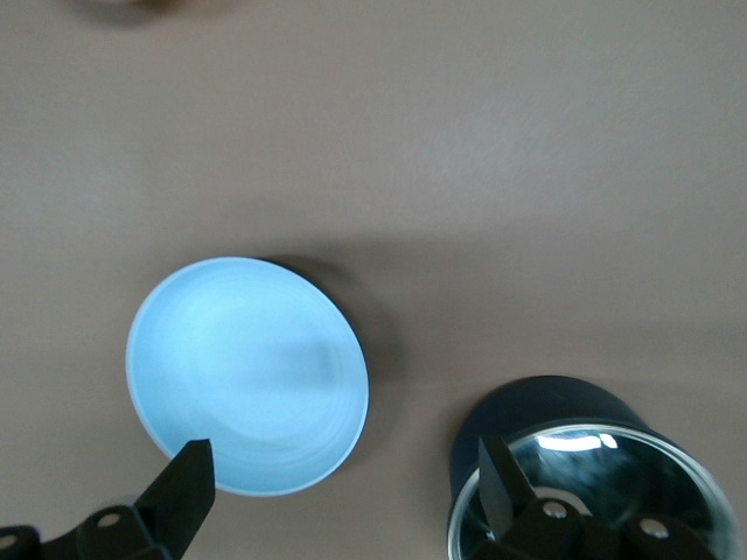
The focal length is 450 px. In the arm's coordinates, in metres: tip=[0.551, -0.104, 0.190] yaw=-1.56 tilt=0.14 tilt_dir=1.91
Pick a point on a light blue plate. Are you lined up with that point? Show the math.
Light blue plate: pixel (245, 361)
Going straight down, the gripper lands at: (391, 318)
Offset right in the picture: about -0.120 m
Offset up in the picture: about -0.038 m
Picture right, in the arm's axes = (cos(yaw), sin(yaw)) = (cos(-1.56), sin(-1.56)) = (0.011, -1.000)
Picture up, in the arm's axes = (-sin(yaw), cos(yaw)) = (1.000, 0.011)
Move = offset right * picture right + offset up * picture up = -0.120 * (0.011, -1.000) + (-0.038) * (1.000, 0.011) = (-0.039, 0.120) m
Target = tip + move = (0.551, -0.104) + (-0.039, 0.120) = (0.512, 0.016) m
Length of the move = sqrt((-0.039)^2 + 0.120^2) = 0.126 m
Lined up (within 0.02 m)? 0.126 >= 0.02, so no
